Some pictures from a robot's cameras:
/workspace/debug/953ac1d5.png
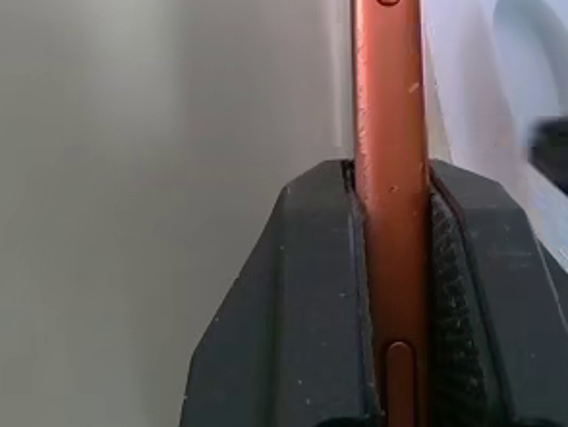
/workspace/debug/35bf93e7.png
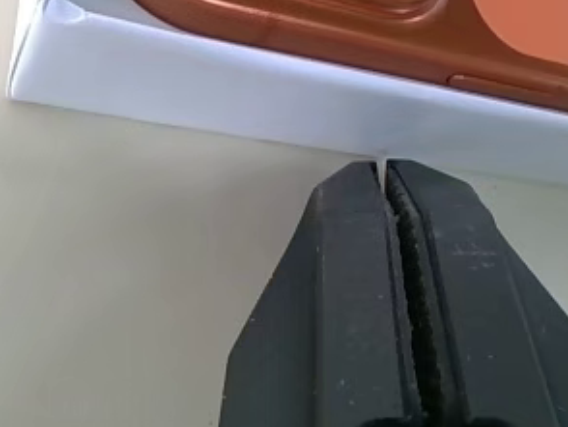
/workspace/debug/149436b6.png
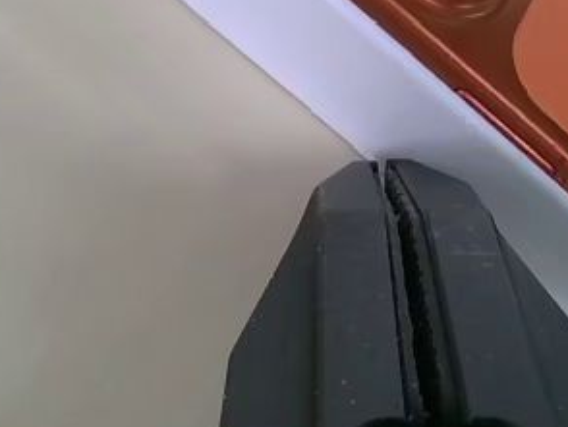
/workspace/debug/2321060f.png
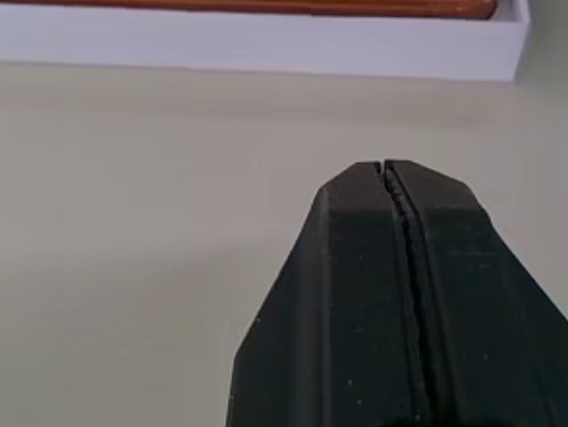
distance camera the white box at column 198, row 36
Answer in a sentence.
It's 19.9 centimetres away.

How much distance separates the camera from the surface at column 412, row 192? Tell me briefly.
8.2 centimetres or so.

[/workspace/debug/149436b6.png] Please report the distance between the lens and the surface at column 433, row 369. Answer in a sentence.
I'd estimate 6.2 centimetres.

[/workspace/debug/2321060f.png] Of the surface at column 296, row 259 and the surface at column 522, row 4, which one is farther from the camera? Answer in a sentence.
The surface at column 522, row 4 is more distant.

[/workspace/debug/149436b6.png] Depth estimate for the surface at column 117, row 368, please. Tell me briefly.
Approximately 8.7 centimetres.

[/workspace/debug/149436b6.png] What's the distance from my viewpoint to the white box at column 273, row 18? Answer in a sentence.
That's 9.2 centimetres.

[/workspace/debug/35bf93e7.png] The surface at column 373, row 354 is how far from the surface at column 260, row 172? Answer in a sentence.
It's about 4.5 centimetres.

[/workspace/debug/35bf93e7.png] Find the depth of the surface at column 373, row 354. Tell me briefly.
6.2 centimetres.

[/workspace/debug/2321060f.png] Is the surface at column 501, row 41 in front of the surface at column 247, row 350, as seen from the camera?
nope

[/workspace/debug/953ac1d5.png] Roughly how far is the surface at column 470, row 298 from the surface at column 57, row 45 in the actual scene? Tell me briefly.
About 9.8 centimetres apart.

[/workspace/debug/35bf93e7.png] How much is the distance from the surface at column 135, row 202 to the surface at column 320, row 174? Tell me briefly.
Best guess: 2.7 centimetres.

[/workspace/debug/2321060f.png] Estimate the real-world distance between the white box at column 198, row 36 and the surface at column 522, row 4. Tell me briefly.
Around 8.6 centimetres.

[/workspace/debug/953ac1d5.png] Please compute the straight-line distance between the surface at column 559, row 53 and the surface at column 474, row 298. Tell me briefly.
Roughly 22.5 centimetres in a straight line.

